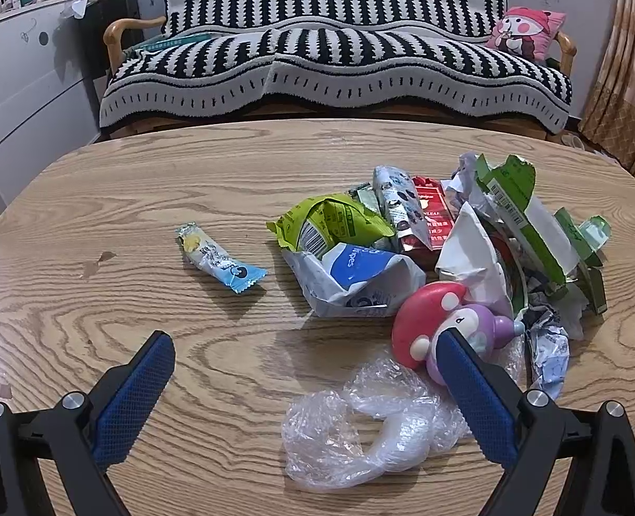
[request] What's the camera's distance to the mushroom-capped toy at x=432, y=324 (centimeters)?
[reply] 18.4
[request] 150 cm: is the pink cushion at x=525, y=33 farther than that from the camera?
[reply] no
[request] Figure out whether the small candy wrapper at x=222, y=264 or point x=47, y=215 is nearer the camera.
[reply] small candy wrapper at x=222, y=264
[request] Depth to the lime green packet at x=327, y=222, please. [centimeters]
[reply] 23.7
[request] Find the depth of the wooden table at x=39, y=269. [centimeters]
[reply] 25.7
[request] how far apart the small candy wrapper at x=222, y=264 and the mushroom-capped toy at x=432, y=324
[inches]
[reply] 6.3
